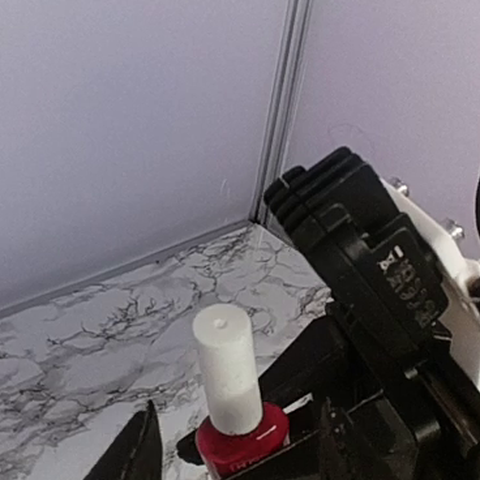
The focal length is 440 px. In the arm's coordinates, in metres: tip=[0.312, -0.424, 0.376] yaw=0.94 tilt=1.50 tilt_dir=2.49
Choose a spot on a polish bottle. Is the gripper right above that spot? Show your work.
Polish bottle: pixel (243, 431)
Going straight down, the gripper lands: below the picture
Gap right in the picture ≈ 0.007 m
Gap up in the picture ≈ 0.020 m
Picture right, in the arm's axes = (cos(yaw), sin(yaw)) = (cos(0.94), sin(0.94)) = (0.590, 0.808)
Picture up, in the arm's axes = (-sin(yaw), cos(yaw)) = (-0.808, 0.590)
Move = gap right * picture right + gap up * picture up = 0.007 * (0.590, 0.808) + 0.020 * (-0.808, 0.590) = (-0.012, 0.017) m
New position = tip + move = (0.312, -0.424) + (-0.012, 0.017) = (0.300, -0.407) m
Distance to move = sqrt((-0.012)^2 + 0.017^2) = 0.021 m
Lined up (within 0.02 m)? 0.021 >= 0.02, so no
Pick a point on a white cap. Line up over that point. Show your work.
White cap: pixel (222, 329)
Going straight down, the gripper lands: below the picture
Gap right in the picture ≈ -0.005 m
Gap up in the picture ≈ 0.022 m
Picture right, in the arm's axes = (cos(yaw), sin(yaw)) = (cos(0.94), sin(0.94)) = (0.590, 0.808)
Picture up, in the arm's axes = (-sin(yaw), cos(yaw)) = (-0.808, 0.590)
Move = gap right * picture right + gap up * picture up = -0.005 * (0.590, 0.808) + 0.022 * (-0.808, 0.590) = (-0.021, 0.009) m
New position = tip + move = (0.312, -0.424) + (-0.021, 0.009) = (0.291, -0.415) m
Distance to move = sqrt((-0.021)^2 + 0.009^2) = 0.023 m
Lined up before the move (within 0.02 m)? 0.023 >= 0.02, so no
